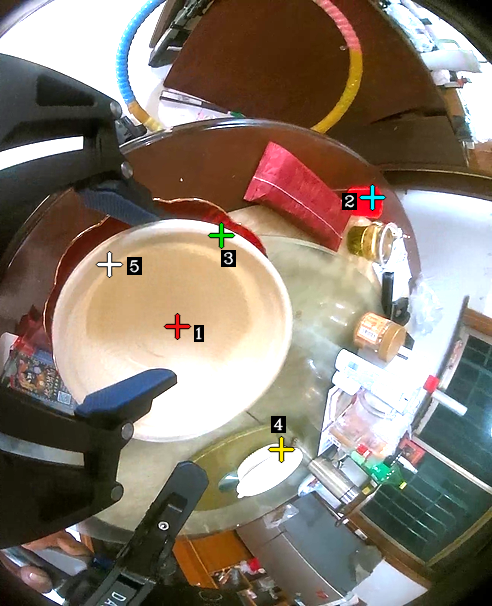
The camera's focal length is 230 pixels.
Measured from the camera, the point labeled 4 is 35.8 cm away.
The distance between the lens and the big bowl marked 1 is 14.9 cm.
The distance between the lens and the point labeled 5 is 10.8 cm.
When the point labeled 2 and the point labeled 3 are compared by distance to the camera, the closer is the point labeled 3.
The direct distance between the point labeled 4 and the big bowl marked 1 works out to 35.2 cm.
